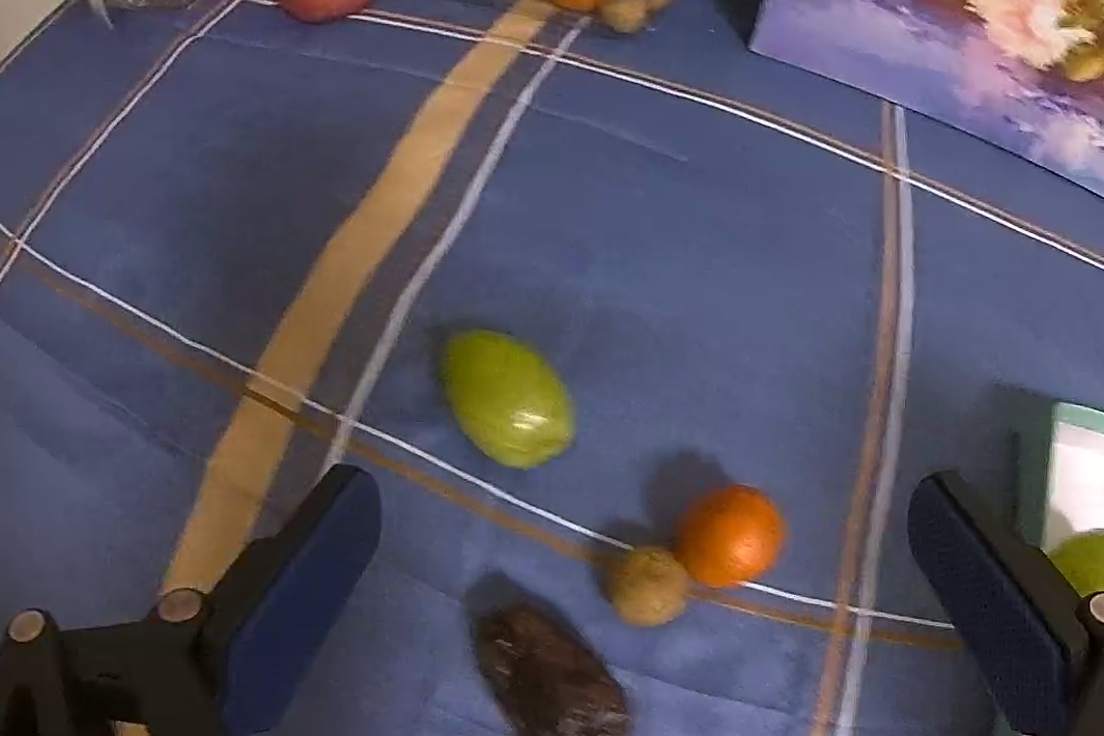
Grasp planning: width of the green fruit at (510, 402) in centimeters? Leave out the unit. 3.5
In the real world, how long is the green fruit at (510, 402) in centimeters? Leave out the unit. 4.9
Could you estimate how far the green fruit at (510, 402) is from the camera in centimeters? Leave out the unit. 19.6
depth from camera for the small yellow fruit at (648, 585)
[centimeters] Leave out the unit. 18.0
